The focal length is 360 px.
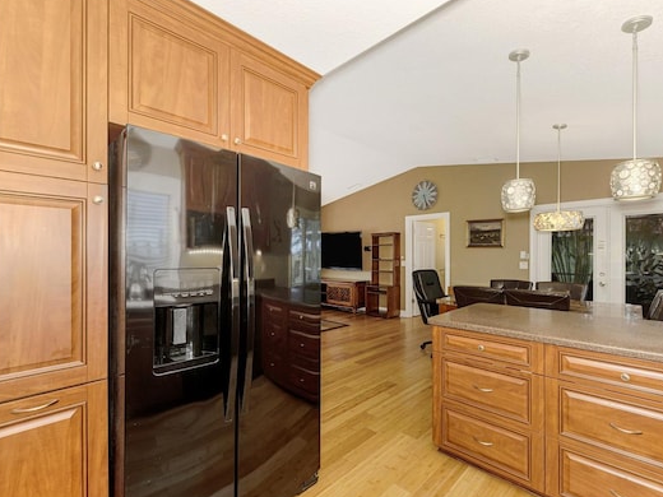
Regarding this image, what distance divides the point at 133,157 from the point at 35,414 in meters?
0.88

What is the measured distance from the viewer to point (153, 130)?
140cm

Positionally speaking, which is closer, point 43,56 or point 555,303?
point 43,56

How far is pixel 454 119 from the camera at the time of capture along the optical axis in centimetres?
336

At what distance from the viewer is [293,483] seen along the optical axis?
6.00ft

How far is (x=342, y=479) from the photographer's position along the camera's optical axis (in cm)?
201

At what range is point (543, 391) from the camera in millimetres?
1747

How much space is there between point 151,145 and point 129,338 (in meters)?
0.68

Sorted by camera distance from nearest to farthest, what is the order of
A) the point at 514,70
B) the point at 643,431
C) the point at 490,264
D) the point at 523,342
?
1. the point at 643,431
2. the point at 523,342
3. the point at 514,70
4. the point at 490,264

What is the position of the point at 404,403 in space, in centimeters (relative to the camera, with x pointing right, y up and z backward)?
(63, -131, -299)

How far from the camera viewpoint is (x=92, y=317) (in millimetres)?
1306

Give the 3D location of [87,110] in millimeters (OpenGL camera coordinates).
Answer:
(-840, 480, -1308)

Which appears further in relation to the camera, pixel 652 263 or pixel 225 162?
pixel 652 263

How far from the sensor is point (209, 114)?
64.4 inches

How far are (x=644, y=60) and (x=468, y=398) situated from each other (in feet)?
7.29

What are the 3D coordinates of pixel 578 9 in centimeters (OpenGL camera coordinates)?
(117, 113, -163)

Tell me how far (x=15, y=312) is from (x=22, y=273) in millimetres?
122

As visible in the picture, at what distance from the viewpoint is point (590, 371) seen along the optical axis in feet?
5.23

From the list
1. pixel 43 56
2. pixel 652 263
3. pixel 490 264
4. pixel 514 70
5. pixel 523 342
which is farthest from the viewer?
pixel 490 264

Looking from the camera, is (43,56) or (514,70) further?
(514,70)

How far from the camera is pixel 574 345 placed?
1.64m

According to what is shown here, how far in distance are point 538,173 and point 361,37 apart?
4.40 metres

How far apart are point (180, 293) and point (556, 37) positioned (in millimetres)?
2257
